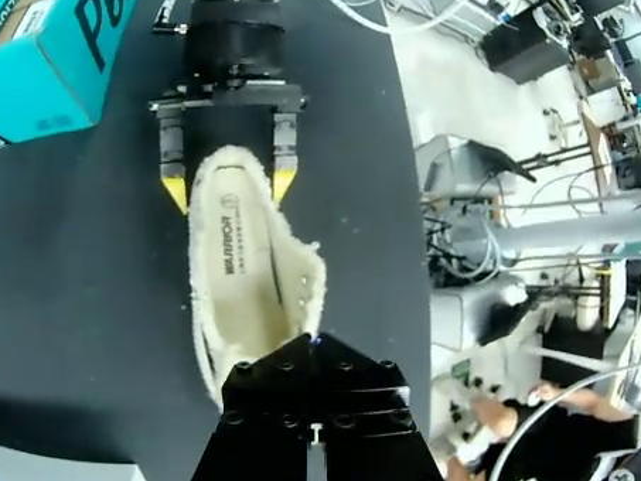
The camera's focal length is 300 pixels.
Estimate the distance between the camera and point (436, 350). Report lengths in inches. Answer in a sentence.
Answer:
From the viewpoint of this photo, point (436, 350) is 50.0 inches away.
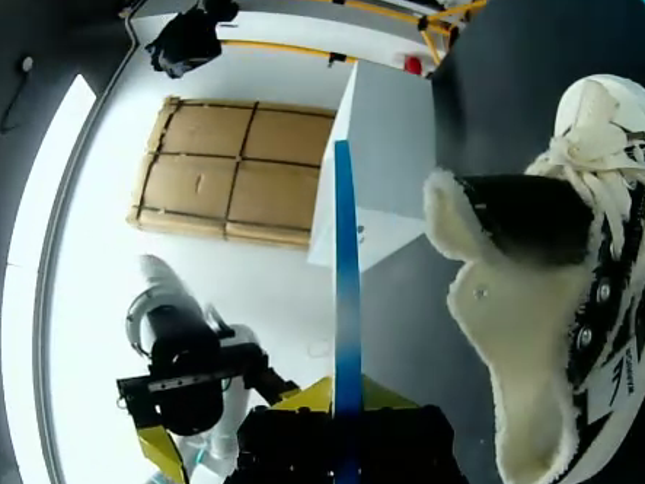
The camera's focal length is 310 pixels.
Estimate the distance between the camera and point (168, 114). Report lengths in inches. Answer in a sentence.
Answer:
From the viewpoint of this photo, point (168, 114) is 62.6 inches away.
